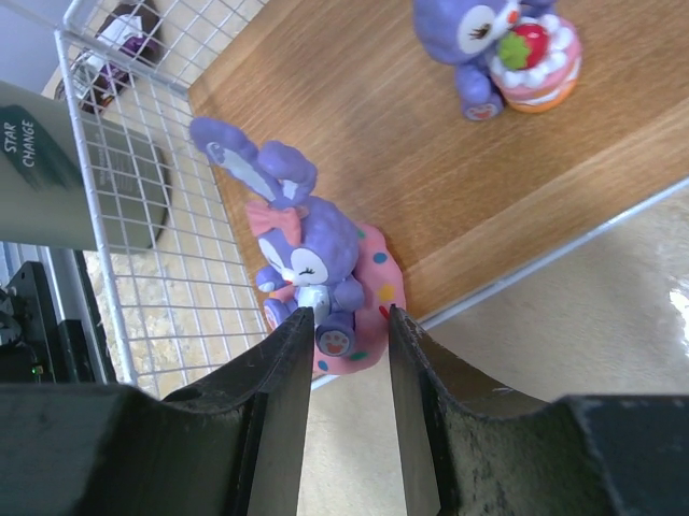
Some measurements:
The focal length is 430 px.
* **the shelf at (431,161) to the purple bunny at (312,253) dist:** 6.5 cm
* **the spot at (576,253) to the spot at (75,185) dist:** 24.3 cm
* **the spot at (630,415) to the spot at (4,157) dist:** 25.8 cm
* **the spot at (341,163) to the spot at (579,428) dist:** 17.1 cm
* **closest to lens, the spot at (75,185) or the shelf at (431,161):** The shelf at (431,161)
